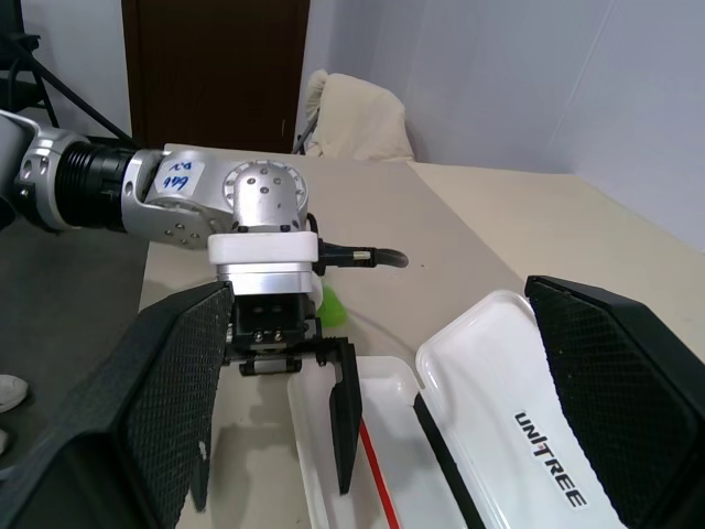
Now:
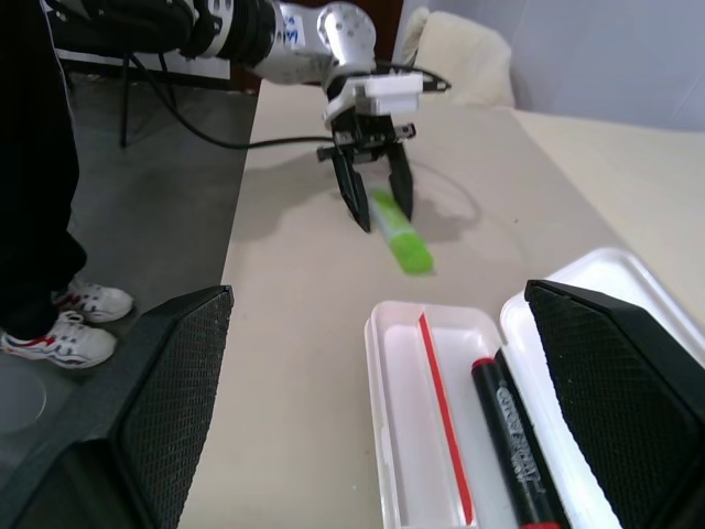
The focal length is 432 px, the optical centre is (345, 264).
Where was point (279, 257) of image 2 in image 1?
hidden
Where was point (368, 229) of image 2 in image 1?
hidden
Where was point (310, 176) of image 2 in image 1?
hidden
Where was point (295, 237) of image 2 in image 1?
hidden
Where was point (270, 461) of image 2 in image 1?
out of view
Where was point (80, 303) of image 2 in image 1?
out of view
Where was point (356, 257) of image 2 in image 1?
hidden
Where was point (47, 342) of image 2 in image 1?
out of view
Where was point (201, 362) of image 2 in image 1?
on the gripper
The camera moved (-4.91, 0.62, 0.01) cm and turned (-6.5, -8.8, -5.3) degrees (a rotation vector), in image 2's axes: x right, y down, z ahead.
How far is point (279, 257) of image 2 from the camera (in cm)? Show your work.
Match in image 1: hidden, so can't triangulate
Depth ≈ 33.9 cm
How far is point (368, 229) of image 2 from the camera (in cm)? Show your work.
Match in image 1: hidden, so can't triangulate
Depth ≈ 37.6 cm
